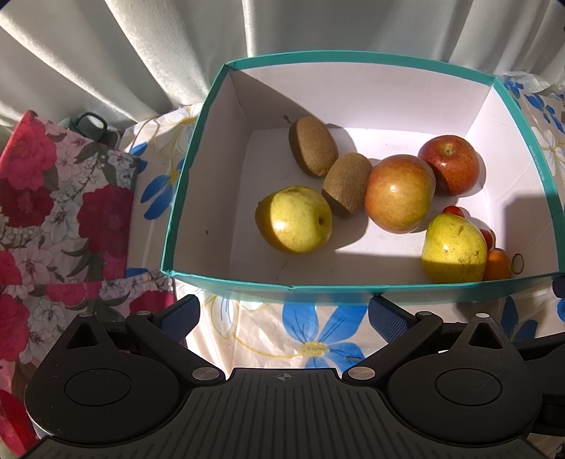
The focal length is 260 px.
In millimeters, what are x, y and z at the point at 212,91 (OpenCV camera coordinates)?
(-62, -124, 203)

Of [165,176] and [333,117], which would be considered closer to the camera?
[333,117]

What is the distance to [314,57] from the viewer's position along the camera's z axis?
206 millimetres

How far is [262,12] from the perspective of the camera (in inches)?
8.78

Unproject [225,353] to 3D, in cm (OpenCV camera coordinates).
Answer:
(-5.4, 11.3, 22.6)

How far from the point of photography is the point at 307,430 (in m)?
0.040

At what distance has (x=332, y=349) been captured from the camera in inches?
8.50

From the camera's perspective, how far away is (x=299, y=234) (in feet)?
0.664

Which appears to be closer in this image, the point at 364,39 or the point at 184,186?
the point at 184,186

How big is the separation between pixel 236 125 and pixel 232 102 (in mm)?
27

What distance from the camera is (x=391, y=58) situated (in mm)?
192

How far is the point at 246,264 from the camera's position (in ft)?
0.837

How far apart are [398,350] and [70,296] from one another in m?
0.309

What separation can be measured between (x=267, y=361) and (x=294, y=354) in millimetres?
26

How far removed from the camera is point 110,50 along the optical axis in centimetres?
23.4

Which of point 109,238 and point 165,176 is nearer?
point 109,238

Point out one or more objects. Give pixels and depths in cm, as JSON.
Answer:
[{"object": "yellow apple", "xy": [295, 220], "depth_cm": 20.1}, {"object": "teal box", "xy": [198, 170], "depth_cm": 19.0}]

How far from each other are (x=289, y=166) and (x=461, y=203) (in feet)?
0.650
